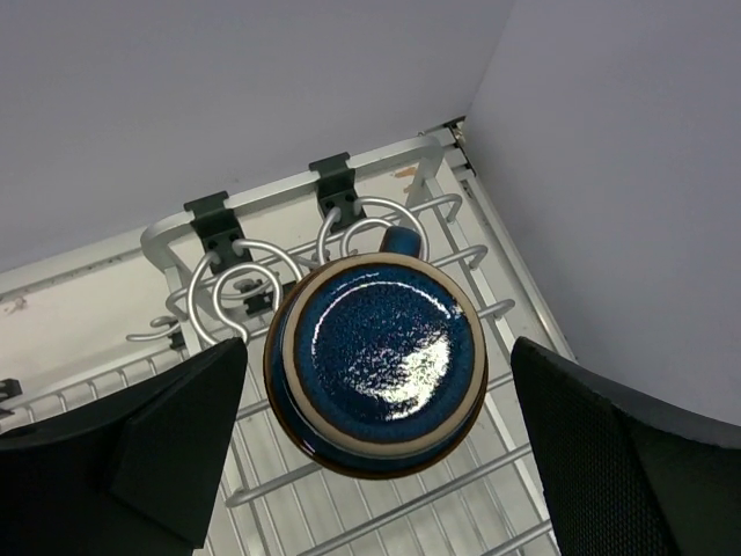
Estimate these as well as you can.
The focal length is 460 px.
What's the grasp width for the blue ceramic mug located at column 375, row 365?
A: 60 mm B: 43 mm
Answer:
A
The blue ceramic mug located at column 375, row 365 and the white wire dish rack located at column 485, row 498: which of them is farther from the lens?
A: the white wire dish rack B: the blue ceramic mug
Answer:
A
